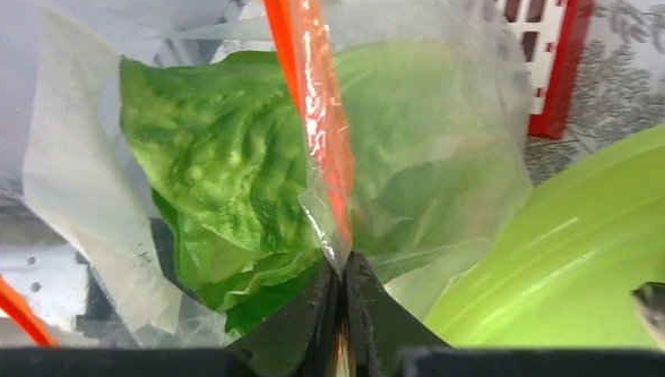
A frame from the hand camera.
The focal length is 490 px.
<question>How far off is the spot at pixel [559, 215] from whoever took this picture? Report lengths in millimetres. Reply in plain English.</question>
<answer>It's roughly 225 mm from the lens.</answer>
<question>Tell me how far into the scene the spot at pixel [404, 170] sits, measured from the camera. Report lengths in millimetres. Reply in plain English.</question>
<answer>Around 168 mm.</answer>
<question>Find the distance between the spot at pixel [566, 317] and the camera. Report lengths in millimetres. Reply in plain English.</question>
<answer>It's roughly 272 mm from the lens.</answer>
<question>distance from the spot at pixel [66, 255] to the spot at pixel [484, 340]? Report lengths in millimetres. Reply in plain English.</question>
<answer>I'd say 282 mm.</answer>
